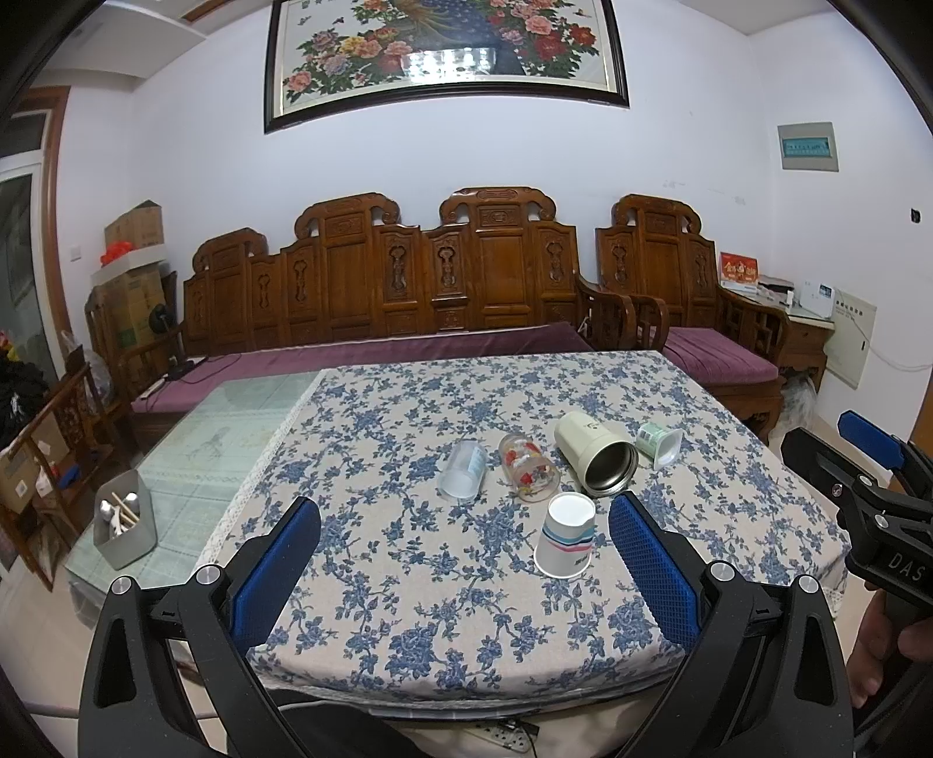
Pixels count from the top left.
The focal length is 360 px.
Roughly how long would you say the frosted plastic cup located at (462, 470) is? 9.7 centimeters
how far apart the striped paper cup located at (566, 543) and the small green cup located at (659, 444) 26.6 centimeters
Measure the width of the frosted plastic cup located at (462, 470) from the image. 5.4 centimeters
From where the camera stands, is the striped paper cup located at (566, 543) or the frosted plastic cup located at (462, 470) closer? the striped paper cup
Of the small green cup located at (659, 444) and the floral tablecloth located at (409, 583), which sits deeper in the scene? the small green cup
